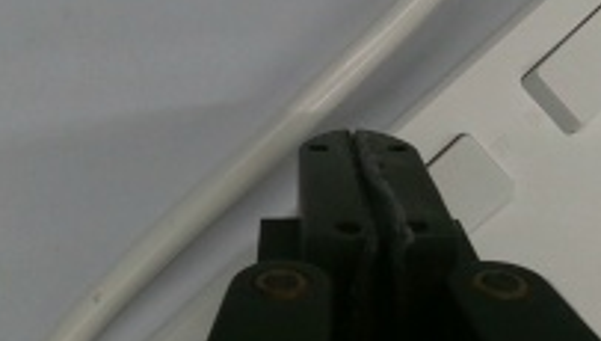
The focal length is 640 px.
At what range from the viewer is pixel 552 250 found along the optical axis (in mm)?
114

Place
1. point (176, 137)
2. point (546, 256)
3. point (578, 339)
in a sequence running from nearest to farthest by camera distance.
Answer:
point (578, 339) → point (546, 256) → point (176, 137)

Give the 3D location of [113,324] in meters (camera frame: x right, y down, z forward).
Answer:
(-0.037, 0.031, 0.127)

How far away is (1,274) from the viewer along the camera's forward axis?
0.127m

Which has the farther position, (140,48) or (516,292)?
(140,48)

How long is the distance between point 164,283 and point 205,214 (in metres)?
0.018

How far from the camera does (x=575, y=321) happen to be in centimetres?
6.8

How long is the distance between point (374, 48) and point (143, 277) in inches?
2.45

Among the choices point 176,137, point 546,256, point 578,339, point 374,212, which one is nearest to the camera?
point 578,339

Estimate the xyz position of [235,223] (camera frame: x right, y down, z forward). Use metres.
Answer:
(-0.013, 0.011, 0.133)

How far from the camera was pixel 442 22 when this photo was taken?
145mm

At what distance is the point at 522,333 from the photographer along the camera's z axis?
0.066 metres

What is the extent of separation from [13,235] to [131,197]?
24 millimetres

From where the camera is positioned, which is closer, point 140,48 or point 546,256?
point 546,256

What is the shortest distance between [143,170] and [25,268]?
0.030 m

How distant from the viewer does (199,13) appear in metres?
0.139

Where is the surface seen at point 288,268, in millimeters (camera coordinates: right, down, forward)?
(-1, 12, 76)

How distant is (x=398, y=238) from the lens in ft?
0.257

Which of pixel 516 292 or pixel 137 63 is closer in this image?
pixel 516 292

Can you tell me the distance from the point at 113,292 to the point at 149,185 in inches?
0.91

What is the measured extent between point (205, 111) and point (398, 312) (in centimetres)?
7.3

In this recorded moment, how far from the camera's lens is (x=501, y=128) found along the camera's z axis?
11.7 cm

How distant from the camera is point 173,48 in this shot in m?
0.138
